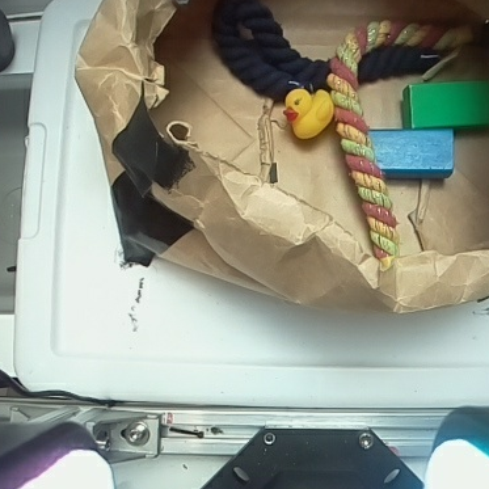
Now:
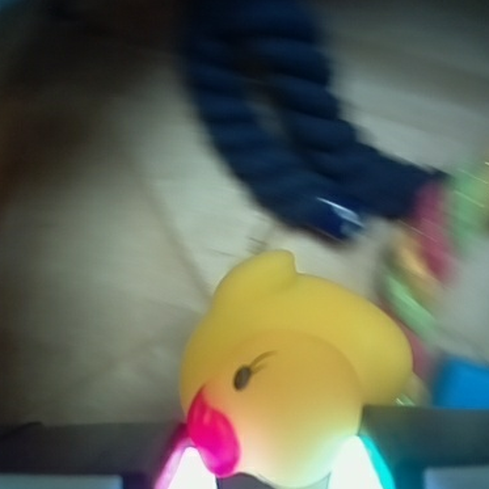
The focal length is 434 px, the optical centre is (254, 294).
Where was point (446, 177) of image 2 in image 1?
[338, 56]
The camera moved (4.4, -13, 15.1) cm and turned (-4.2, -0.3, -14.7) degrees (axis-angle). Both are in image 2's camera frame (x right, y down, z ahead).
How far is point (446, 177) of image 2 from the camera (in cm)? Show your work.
Same point in image 1: (338, 56)
Lens distortion: too large to triangulate
Depth ≈ 13.7 cm
